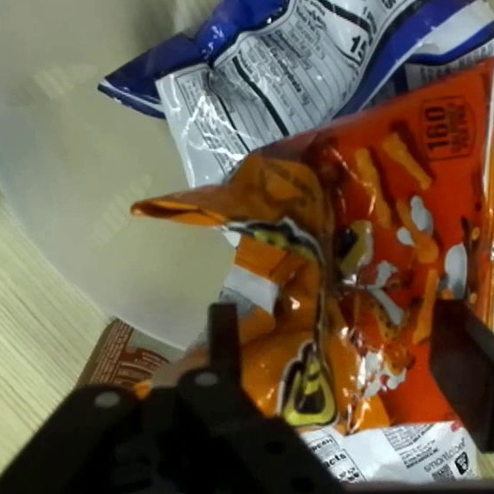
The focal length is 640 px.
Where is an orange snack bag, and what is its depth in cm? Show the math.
Location: (360, 204)
Edge pixels: (312, 131), (424, 422)
Span in the image = sqrt((424 - 312)**2 + (422 - 131)**2) = 312 px
Real span ~ 9.1 cm
Depth = focal length * real span / span in the image = 640 * 9.1 / 312 = 18.7 cm
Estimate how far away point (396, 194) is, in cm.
17.5
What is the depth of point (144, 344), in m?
0.313
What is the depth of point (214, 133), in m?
0.222
